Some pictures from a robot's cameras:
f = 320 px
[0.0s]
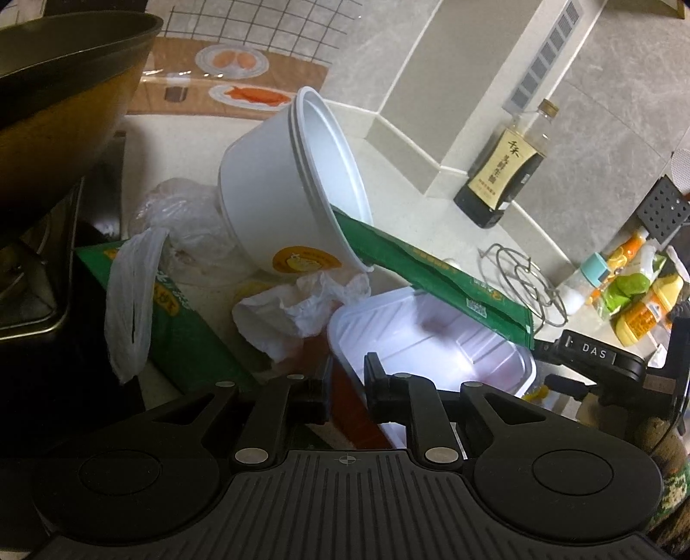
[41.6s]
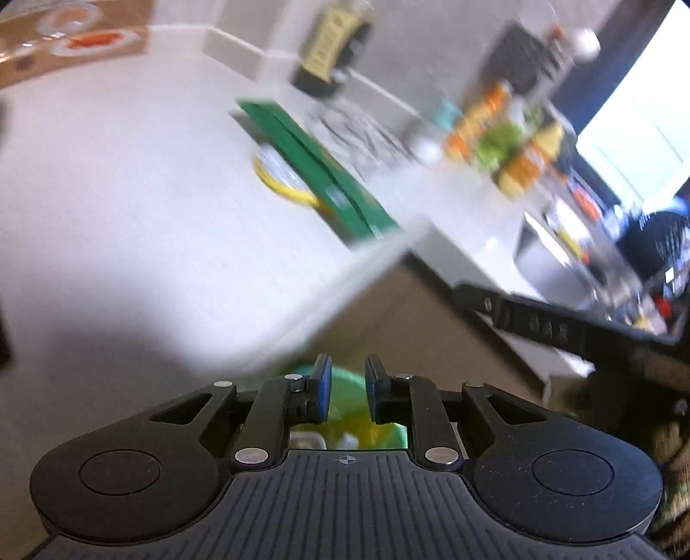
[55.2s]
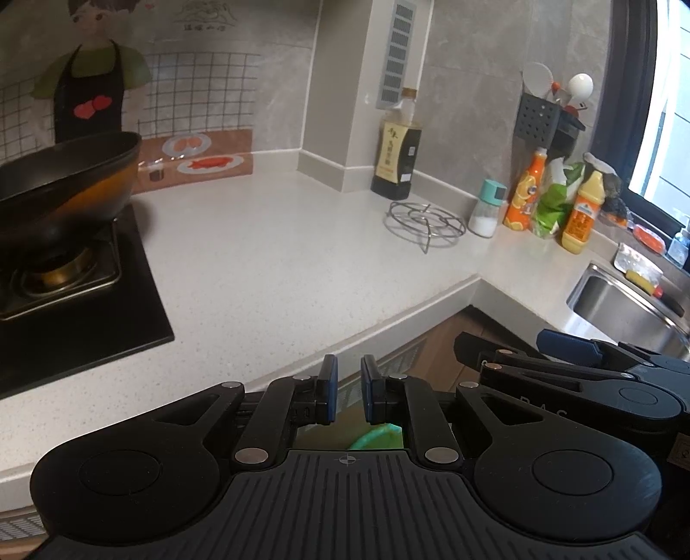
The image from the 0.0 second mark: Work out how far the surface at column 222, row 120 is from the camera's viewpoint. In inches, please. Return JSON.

{"value_in": 16.3}

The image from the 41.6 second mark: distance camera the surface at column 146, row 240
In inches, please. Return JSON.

{"value_in": 8.0}

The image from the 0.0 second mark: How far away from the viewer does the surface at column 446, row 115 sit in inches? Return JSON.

{"value_in": 18.5}

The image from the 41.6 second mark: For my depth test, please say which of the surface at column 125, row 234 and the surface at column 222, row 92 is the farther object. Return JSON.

{"value": "surface at column 222, row 92"}

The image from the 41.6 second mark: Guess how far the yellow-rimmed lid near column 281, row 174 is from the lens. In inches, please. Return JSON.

{"value_in": 11.8}

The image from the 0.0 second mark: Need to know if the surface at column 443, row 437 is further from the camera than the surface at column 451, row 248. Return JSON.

{"value": false}

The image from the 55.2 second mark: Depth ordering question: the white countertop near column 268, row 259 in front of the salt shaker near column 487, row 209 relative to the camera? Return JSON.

{"value": true}

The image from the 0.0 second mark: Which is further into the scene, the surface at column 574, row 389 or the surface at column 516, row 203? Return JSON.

{"value": "surface at column 516, row 203"}

